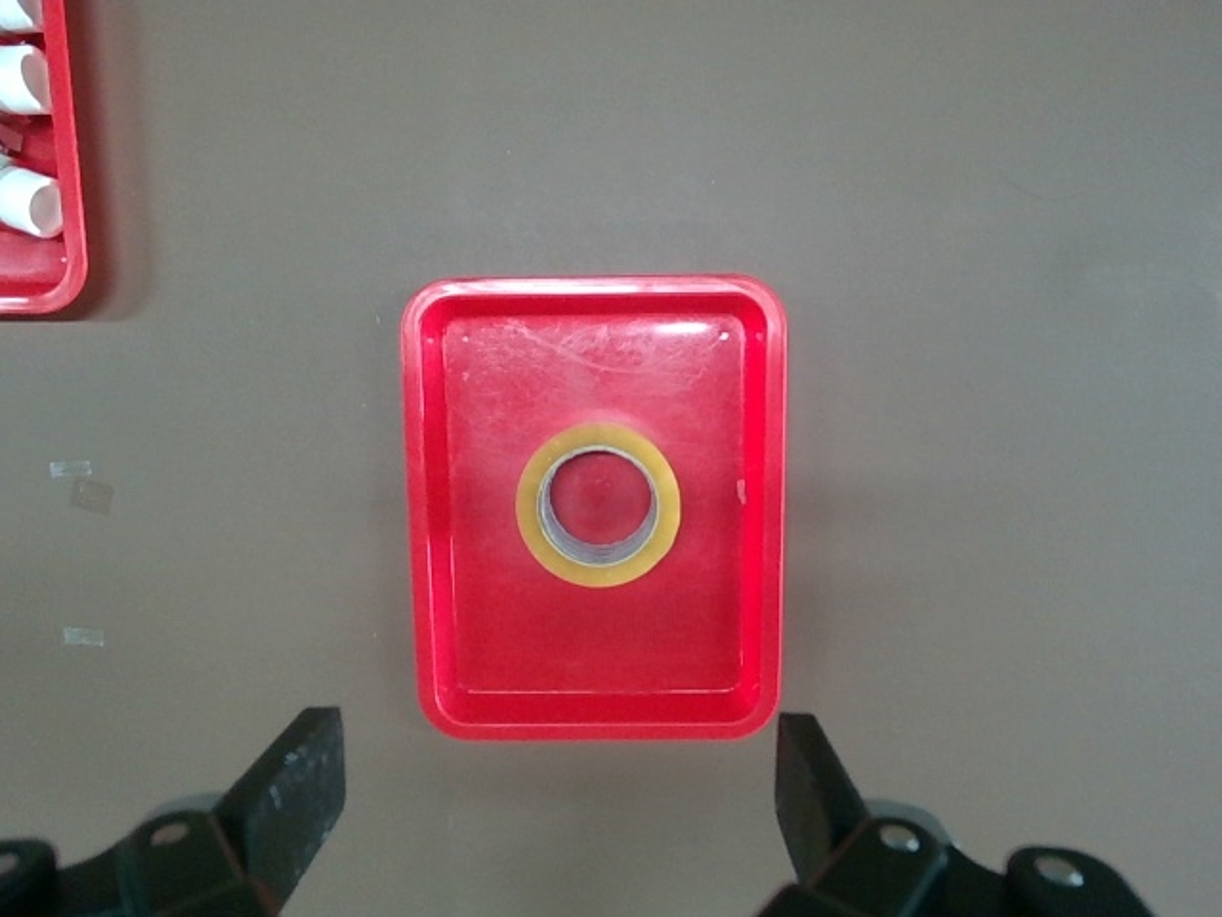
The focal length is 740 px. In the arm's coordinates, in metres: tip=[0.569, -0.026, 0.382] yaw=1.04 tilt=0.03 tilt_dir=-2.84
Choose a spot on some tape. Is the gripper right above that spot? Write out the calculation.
Tape: pixel (592, 564)
Where the gripper would land: (608, 492)
Error right in the image ≈ -0.010 m
Error up in the image ≈ -0.042 m
Image right, in the arm's axes = (cos(yaw), sin(yaw)) = (cos(1.04), sin(1.04)) = (0.506, 0.862)
Image up, in the arm's axes = (-sin(yaw), cos(yaw)) = (-0.862, 0.506)
Move = error right × image right + error up × image up = -0.010 × (0.506, 0.862) + (-0.042) × (-0.862, 0.506) = (0.031, -0.030) m
Goal = tip + move = (0.569, -0.026) + (0.031, -0.030) = (0.600, -0.056) m
Length of the move = √(0.031² + (-0.030)²) = 0.043 m
Lined up (within 0.02 m)? 0.043 ≥ 0.02, so no
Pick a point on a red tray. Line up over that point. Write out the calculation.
Red tray: pixel (554, 392)
Where the gripper would land: (608, 492)
Error right in the image ≈ -0.038 m
Error up in the image ≈ 0.074 m
Image right, in the arm's axes = (cos(yaw), sin(yaw)) = (cos(1.04), sin(1.04)) = (0.506, 0.862)
Image up, in the arm's axes = (-sin(yaw), cos(yaw)) = (-0.862, 0.506)
Move = error right × image right + error up × image up = -0.038 × (0.506, 0.862) + 0.074 × (-0.862, 0.506) = (-0.083, 0.005) m
Goal = tip + move = (0.569, -0.026) + (-0.083, 0.005) = (0.486, -0.021) m
Length of the move = √((-0.083)² + 0.005²) = 0.083 m
Lined up before moving (within 0.02 m)? 0.083 ≥ 0.02, so no
